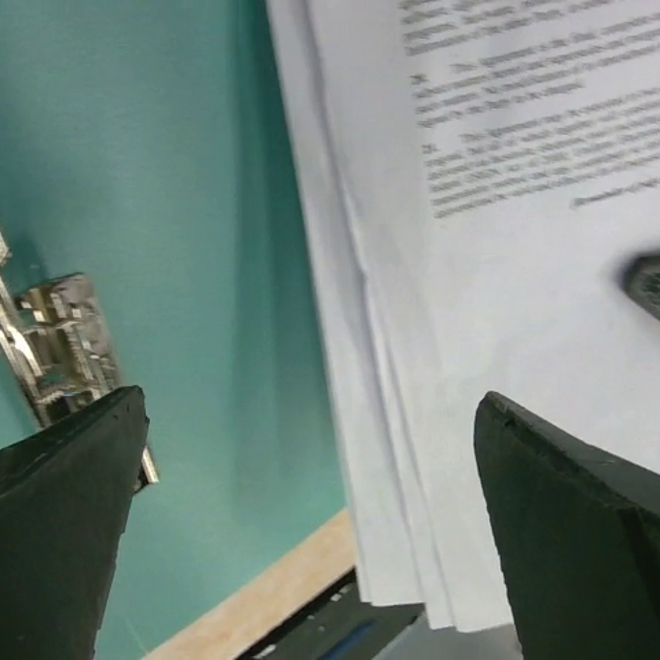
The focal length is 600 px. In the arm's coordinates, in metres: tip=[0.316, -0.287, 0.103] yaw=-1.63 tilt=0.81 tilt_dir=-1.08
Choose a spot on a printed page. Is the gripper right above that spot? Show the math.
Printed page: pixel (571, 134)
Where the gripper would land: (140, 300)
Gap right in the picture ≈ 0.110 m
Gap up in the picture ≈ 0.056 m
Picture right, in the arm's axes = (cos(yaw), sin(yaw)) = (cos(-1.63), sin(-1.63)) = (-0.059, -0.998)
Picture up, in the arm's axes = (-sin(yaw), cos(yaw)) = (0.998, -0.059)
Move = gap right × picture right + gap up × picture up = 0.110 × (-0.059, -0.998) + 0.056 × (0.998, -0.059) = (0.049, -0.113) m
Target = tip + move = (0.316, -0.287) + (0.049, -0.113) = (0.365, -0.400) m
Distance to move = √(0.049² + (-0.113)²) = 0.123 m
Lined up (within 0.02 m)? 0.123 ≥ 0.02, so no
